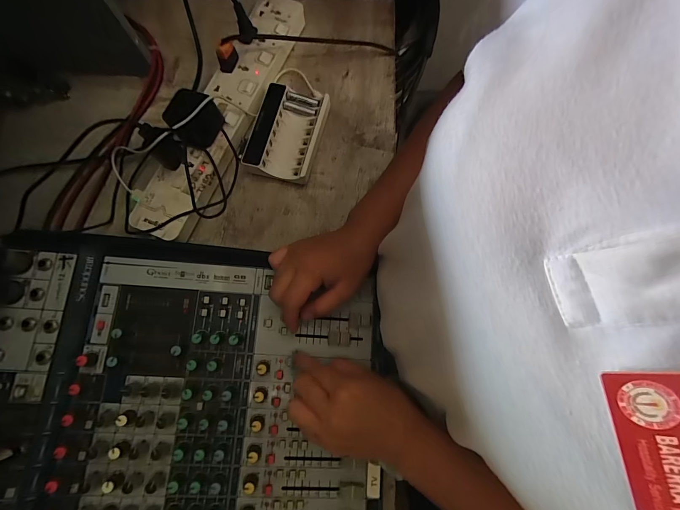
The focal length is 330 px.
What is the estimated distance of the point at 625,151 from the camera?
0.385 feet

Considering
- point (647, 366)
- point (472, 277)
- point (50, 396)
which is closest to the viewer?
point (647, 366)

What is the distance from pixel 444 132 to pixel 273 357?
259 millimetres

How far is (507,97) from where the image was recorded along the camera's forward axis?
14.6 cm

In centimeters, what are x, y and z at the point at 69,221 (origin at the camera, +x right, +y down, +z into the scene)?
(-36.1, -4.4, 44.4)

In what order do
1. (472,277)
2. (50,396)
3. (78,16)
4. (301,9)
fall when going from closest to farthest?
(472,277) < (50,396) < (78,16) < (301,9)

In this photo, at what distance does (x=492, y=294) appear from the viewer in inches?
5.80

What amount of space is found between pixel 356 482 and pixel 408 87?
595 millimetres

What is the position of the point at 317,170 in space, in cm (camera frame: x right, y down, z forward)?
(-3.0, -11.1, 43.9)

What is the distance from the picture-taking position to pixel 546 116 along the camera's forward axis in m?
0.135

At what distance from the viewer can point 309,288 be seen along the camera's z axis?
0.304m

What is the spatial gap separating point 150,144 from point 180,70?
17.8cm

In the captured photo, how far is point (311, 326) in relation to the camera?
1.124 ft

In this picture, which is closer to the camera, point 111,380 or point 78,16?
point 111,380

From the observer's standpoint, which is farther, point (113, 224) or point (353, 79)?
point (353, 79)

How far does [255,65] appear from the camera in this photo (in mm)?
445

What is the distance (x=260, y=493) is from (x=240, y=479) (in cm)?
2.2

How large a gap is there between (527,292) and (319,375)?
0.199 m

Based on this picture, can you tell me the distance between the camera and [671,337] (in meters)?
0.106

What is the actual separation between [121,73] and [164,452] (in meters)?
0.495

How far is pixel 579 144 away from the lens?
0.415ft

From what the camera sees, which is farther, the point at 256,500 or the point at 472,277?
the point at 256,500

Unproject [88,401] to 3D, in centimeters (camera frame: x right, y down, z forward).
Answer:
(-22.8, 13.3, 30.2)
